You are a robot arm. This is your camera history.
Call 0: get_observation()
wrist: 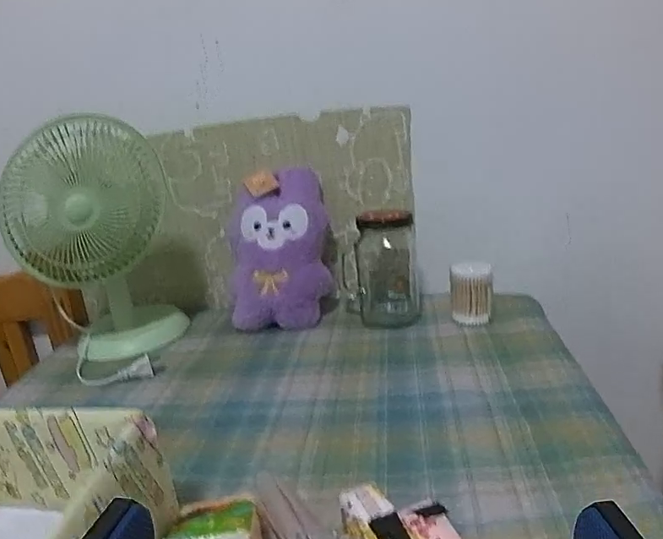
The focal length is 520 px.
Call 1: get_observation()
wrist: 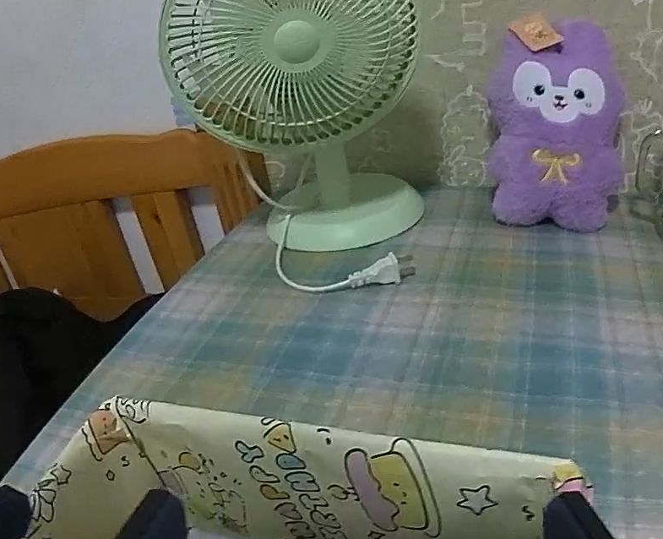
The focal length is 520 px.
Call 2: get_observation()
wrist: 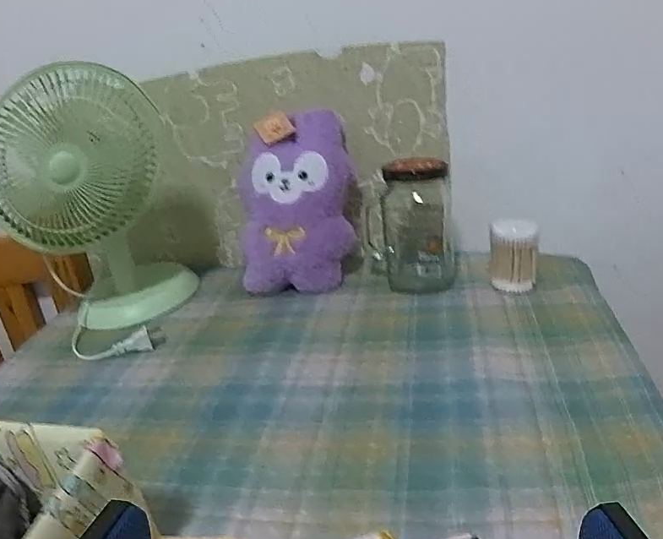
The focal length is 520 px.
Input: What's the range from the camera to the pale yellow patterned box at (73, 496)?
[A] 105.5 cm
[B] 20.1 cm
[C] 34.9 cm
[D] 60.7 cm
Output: B
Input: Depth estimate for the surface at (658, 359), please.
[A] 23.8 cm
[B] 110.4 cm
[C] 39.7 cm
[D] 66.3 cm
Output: D
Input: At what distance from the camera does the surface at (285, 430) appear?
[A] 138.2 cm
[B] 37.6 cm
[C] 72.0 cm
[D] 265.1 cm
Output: B
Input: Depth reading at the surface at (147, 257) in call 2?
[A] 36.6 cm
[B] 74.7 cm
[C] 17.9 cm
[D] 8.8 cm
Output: B
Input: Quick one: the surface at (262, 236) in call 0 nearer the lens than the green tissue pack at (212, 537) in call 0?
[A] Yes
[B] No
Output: B
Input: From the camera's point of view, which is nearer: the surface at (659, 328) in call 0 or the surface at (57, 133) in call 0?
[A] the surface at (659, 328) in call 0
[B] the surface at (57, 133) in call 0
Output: B
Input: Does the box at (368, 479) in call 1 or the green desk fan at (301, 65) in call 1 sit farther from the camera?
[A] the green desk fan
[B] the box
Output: A
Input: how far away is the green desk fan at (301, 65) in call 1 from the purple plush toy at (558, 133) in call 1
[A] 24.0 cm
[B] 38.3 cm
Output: A
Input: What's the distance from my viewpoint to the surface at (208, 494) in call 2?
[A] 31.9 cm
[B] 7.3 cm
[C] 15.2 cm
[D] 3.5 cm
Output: A
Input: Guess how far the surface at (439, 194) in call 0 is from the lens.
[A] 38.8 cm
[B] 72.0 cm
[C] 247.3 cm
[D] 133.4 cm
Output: B
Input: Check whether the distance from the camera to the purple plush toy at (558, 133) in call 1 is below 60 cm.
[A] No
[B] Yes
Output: B
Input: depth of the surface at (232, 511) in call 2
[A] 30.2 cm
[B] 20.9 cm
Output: A
